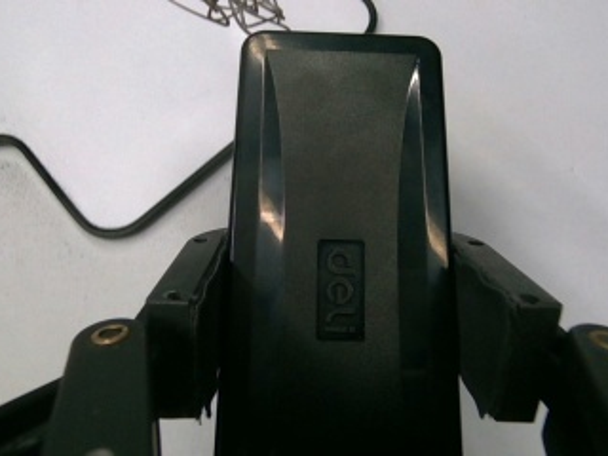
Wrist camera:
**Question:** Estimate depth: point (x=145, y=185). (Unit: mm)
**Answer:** ~168 mm

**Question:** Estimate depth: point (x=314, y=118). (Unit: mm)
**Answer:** ~83 mm

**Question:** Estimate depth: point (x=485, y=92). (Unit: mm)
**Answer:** ~180 mm

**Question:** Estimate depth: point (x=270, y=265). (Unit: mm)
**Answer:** ~77 mm

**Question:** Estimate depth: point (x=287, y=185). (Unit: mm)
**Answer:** ~80 mm

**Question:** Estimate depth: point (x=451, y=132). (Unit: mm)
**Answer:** ~174 mm

